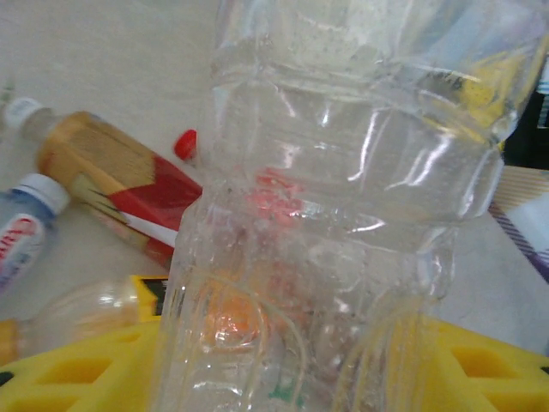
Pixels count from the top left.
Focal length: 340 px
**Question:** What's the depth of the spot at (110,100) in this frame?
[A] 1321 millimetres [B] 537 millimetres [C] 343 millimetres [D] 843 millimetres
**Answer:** C

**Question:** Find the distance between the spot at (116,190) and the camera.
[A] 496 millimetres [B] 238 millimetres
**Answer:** B

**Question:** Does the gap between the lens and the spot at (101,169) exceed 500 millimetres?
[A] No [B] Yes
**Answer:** A

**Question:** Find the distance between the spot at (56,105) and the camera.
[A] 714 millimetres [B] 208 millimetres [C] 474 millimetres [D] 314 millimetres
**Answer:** D

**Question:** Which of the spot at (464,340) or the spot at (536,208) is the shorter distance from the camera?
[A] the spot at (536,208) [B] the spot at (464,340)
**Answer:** B

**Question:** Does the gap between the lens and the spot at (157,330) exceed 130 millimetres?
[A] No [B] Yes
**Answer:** A

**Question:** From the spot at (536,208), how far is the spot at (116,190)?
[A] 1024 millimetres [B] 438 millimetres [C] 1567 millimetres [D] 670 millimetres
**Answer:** D

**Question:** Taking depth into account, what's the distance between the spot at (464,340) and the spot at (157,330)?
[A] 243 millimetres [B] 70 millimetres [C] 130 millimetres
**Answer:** B

